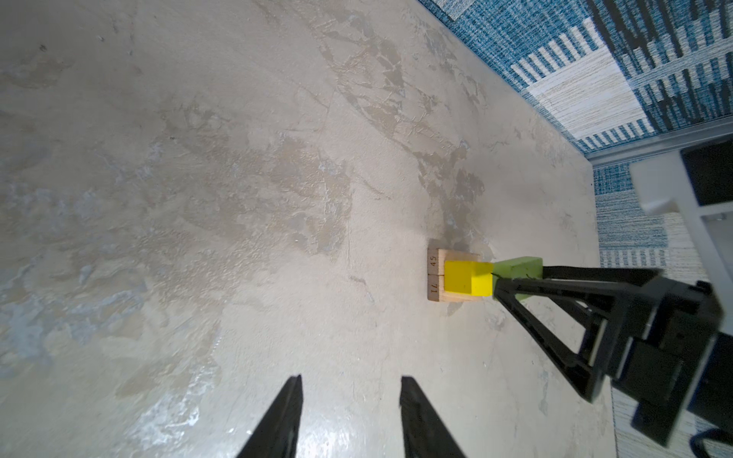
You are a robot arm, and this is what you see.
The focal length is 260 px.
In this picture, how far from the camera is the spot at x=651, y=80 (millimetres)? 439 mm
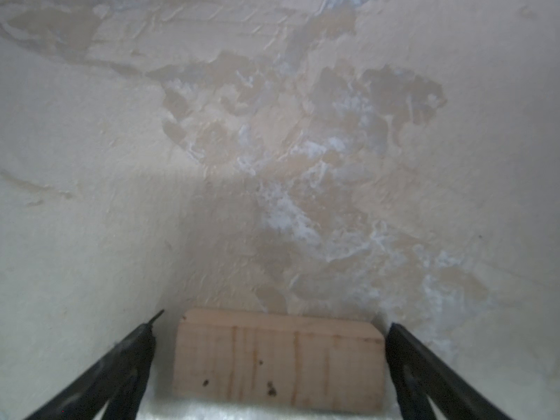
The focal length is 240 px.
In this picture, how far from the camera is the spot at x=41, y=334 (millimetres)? 96 mm
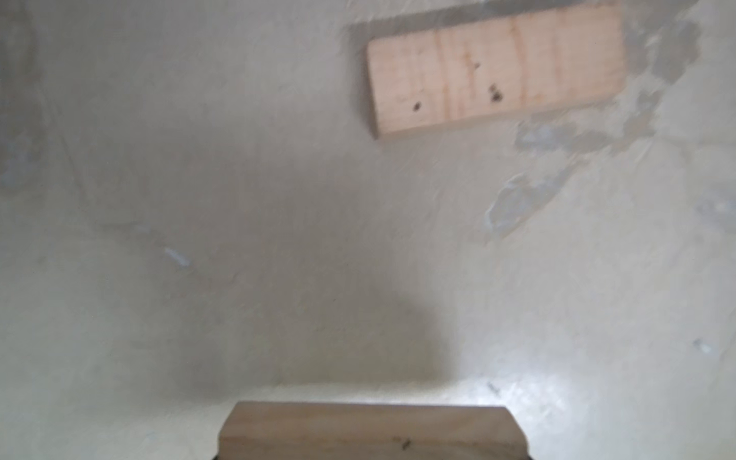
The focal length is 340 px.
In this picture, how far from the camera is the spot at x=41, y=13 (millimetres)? 111 mm
